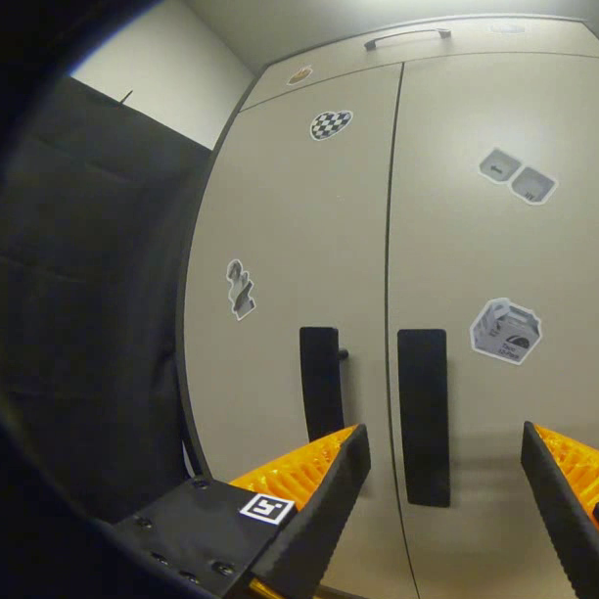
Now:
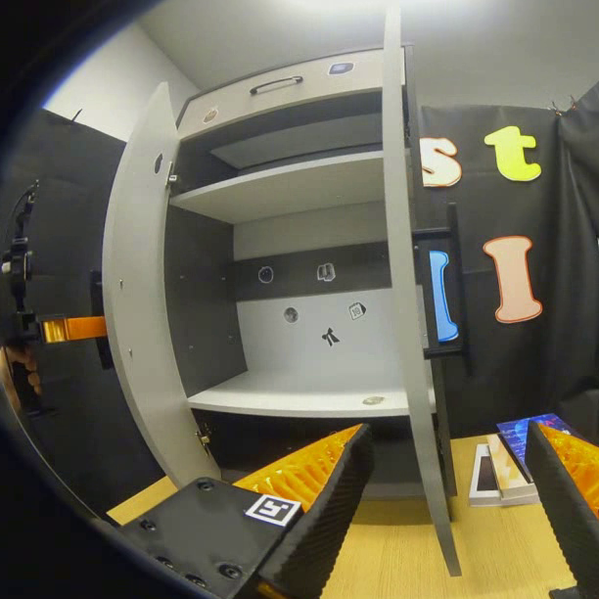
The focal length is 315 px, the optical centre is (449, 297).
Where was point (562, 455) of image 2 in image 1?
on the gripper
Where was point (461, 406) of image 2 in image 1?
hidden
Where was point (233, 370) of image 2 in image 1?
hidden
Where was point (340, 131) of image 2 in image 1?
hidden
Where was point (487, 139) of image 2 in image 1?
out of view
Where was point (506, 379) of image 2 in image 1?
out of view
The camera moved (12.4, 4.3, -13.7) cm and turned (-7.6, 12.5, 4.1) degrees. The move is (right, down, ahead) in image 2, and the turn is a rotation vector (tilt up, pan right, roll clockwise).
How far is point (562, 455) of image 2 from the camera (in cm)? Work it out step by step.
In image 1: it moves with the camera, so can't triangulate
Depth ~ 10.9 cm
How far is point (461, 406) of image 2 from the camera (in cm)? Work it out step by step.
In image 1: hidden, so can't triangulate
Depth ~ 98.6 cm
